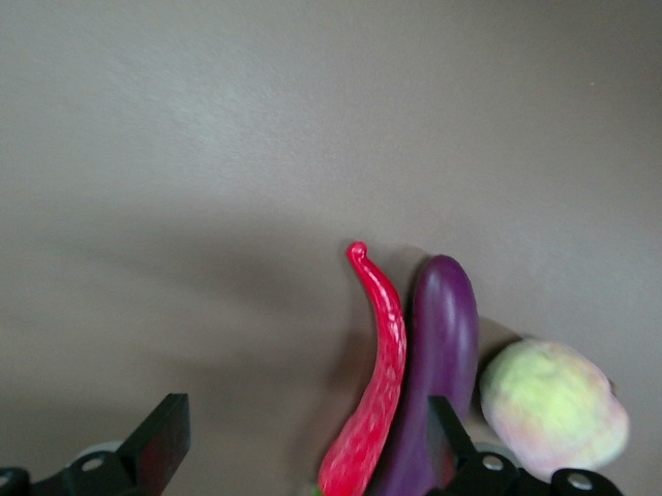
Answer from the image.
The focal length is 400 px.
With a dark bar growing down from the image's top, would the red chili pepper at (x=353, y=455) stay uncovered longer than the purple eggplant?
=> yes
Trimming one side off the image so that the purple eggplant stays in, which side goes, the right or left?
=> left
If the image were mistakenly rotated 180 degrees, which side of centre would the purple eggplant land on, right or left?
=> left
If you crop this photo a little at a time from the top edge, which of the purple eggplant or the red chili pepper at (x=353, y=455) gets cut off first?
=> the purple eggplant
